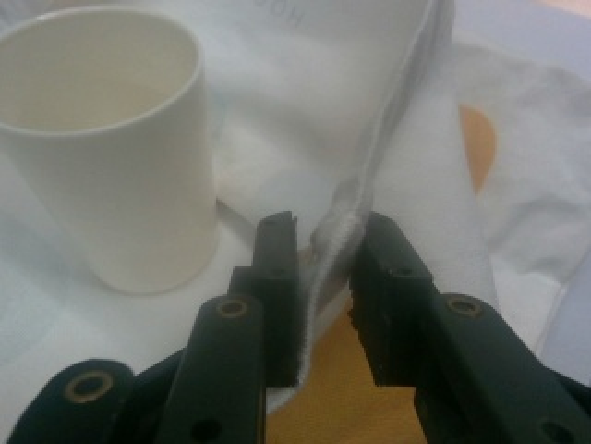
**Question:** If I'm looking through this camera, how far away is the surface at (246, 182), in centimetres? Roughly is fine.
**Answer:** 20

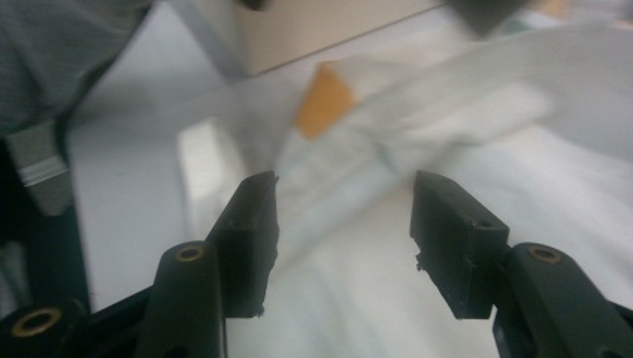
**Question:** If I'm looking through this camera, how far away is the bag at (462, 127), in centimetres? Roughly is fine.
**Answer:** 19

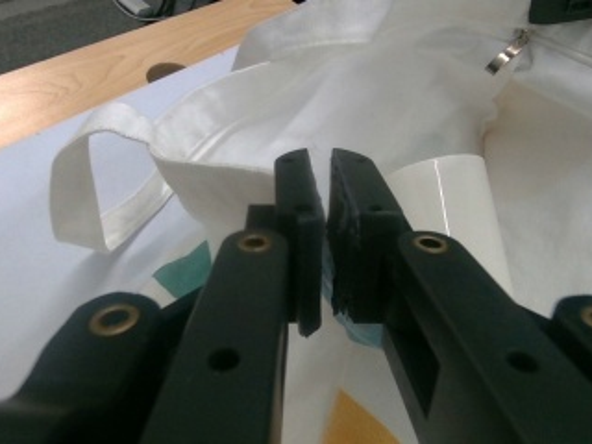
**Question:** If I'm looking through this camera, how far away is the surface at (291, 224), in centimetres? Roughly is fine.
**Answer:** 9

